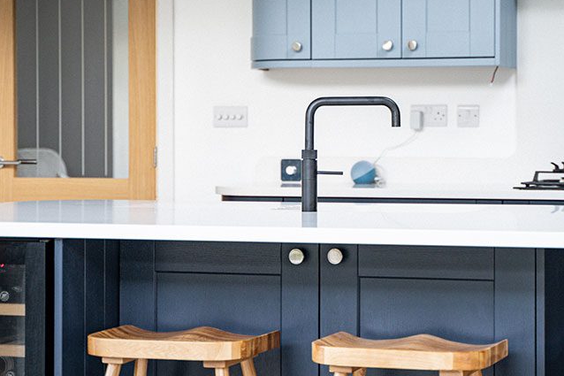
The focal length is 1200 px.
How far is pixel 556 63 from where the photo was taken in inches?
179

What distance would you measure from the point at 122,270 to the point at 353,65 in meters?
1.84

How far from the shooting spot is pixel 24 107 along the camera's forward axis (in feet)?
17.2

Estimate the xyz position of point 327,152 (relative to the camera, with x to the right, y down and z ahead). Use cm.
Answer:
(18, -14, 486)

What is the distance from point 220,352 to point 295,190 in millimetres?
1923

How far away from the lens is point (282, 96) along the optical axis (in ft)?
16.1

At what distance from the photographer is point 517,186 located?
435 cm

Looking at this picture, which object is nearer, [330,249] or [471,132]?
[330,249]

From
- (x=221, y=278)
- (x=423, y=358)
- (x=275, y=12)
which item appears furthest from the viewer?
(x=275, y=12)

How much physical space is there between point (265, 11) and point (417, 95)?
69 cm

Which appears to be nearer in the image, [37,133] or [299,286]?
[299,286]

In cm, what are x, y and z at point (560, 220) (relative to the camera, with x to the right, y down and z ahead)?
(58, 7, 250)

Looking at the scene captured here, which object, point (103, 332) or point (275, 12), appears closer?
point (103, 332)

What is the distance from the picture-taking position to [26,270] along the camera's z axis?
2.66m

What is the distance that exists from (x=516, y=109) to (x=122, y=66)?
168 cm

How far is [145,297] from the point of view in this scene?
2853mm

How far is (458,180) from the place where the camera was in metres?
4.69

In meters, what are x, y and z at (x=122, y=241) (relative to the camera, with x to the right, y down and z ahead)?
(-0.38, 0.13, 2.87)

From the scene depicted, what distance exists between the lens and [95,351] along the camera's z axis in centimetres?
260

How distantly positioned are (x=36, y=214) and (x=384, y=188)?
5.90ft

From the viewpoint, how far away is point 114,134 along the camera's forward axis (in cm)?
515

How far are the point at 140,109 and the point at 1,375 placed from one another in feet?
8.32

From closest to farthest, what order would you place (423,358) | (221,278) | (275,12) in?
1. (423,358)
2. (221,278)
3. (275,12)
